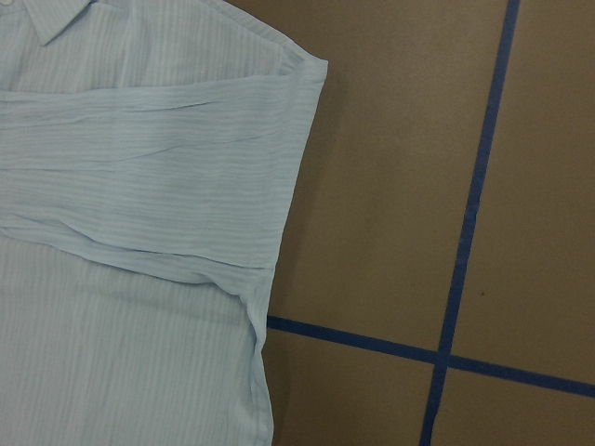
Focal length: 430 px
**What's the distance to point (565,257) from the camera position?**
0.339 m.

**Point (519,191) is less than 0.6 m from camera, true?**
Yes

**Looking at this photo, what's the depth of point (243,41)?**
Approximately 0.357 m.

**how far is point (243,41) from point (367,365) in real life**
Best guess: 0.282 m.

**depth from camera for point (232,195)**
0.343 m or so.

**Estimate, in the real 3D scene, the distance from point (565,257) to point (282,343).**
Looks like 0.234 m.

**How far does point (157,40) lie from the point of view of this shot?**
The depth is 0.359 m.

